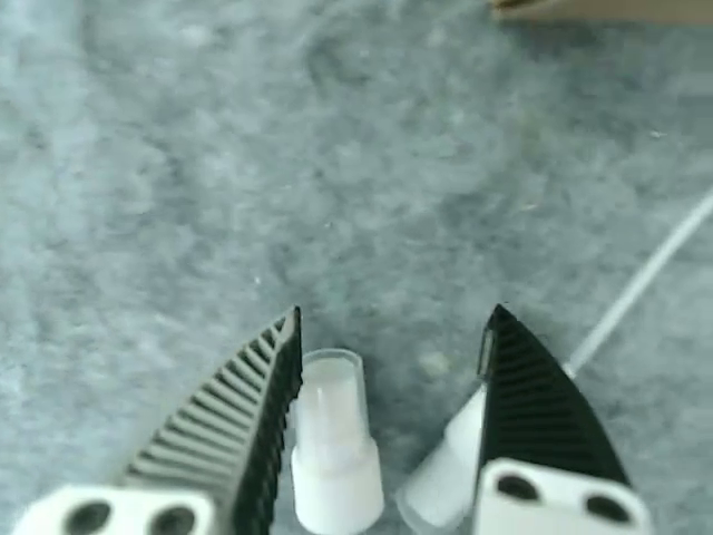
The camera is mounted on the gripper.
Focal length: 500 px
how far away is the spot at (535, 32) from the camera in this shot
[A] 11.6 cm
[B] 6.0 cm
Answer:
A
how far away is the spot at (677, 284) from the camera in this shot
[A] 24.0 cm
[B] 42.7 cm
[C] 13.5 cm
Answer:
C
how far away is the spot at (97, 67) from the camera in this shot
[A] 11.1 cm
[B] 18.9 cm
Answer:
A
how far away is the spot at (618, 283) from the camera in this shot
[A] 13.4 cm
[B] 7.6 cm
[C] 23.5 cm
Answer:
A
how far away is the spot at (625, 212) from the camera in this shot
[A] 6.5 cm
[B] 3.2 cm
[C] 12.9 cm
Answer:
C
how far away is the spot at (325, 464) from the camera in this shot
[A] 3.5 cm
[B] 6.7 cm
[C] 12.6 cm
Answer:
C
